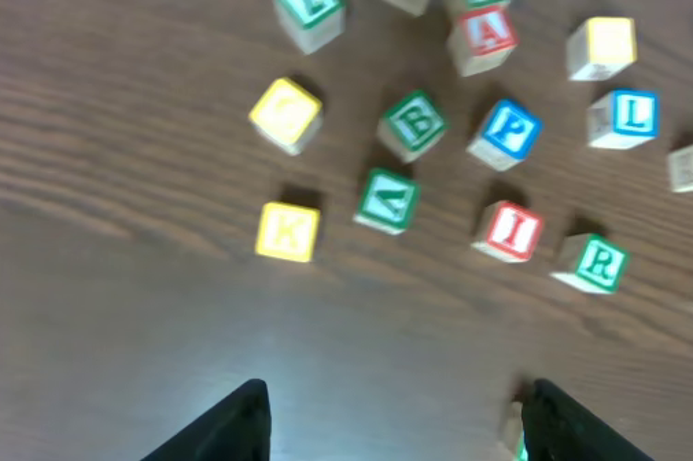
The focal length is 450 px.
Input: Keeping the green-faced cube at [413, 124] visible while masking the yellow cube at [288, 221], from which side of the image should a card slide in: right or left?
1) left
2) right
Output: 1)
Input: If your gaze crosses the photo side to side and lands on the green-faced cube at [413, 124] earlier than the yellow cube at [288, 221], which edge is it heading toward, right or left?
1) right
2) left
Output: 2)
Input: In OpenGL-style texture coordinates with v = 0 at the bottom of the image, which has the greater v, the red-faced cube at [511, 225] or the green-faced cube at [413, 124]?
1) the red-faced cube
2) the green-faced cube
Output: 2)
